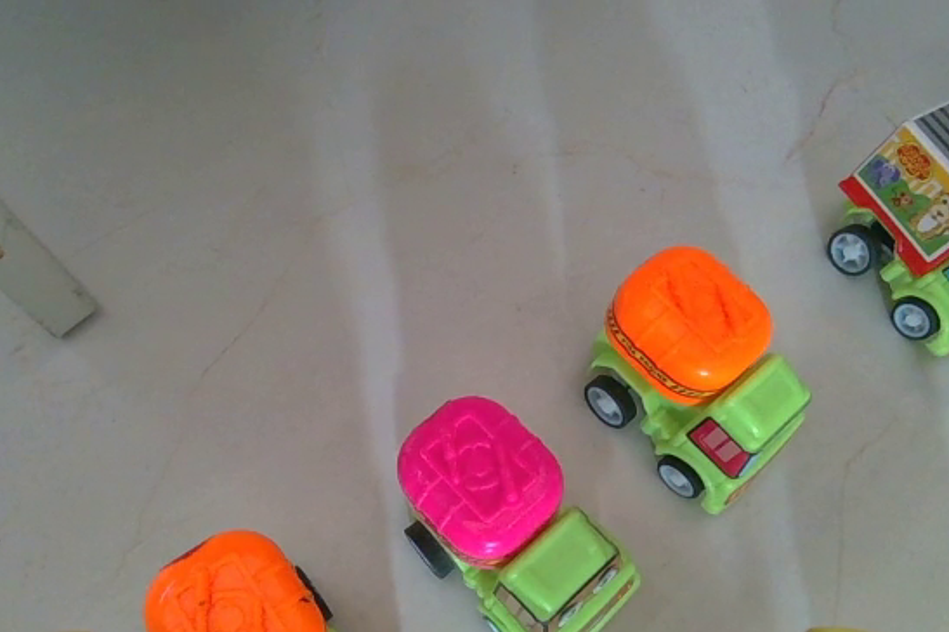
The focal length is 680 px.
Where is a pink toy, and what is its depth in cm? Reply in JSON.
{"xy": [481, 478], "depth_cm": 12.1}
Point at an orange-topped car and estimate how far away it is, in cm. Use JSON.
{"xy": [682, 342], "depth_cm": 13.1}
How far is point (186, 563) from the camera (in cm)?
11.3
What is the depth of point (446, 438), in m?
0.124
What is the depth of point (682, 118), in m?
0.194
